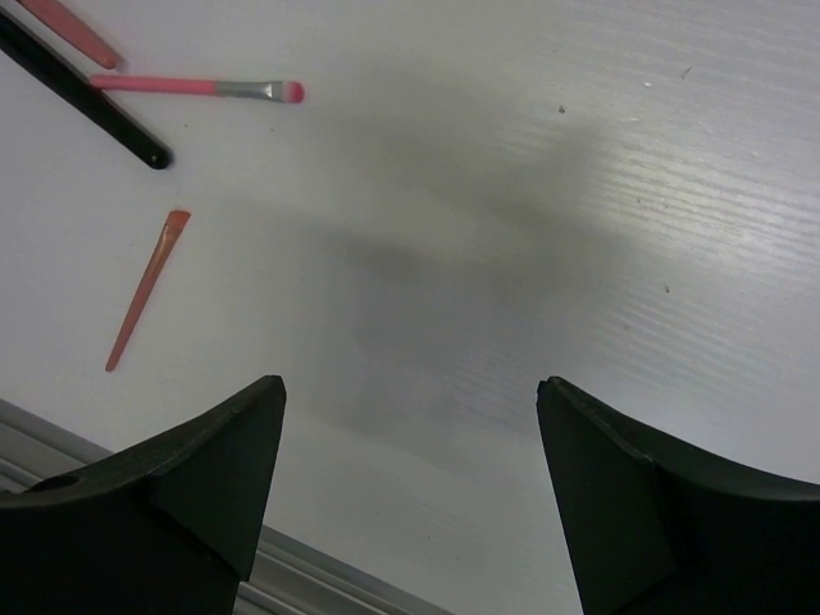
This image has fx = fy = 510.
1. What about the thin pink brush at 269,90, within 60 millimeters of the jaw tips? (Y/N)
N
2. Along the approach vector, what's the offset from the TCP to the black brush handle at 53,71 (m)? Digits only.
0.148
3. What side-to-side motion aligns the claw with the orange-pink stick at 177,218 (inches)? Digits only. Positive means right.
-4.3
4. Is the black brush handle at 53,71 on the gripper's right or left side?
left
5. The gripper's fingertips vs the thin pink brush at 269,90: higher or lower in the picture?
lower
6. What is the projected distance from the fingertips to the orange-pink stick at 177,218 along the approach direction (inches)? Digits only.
4.2
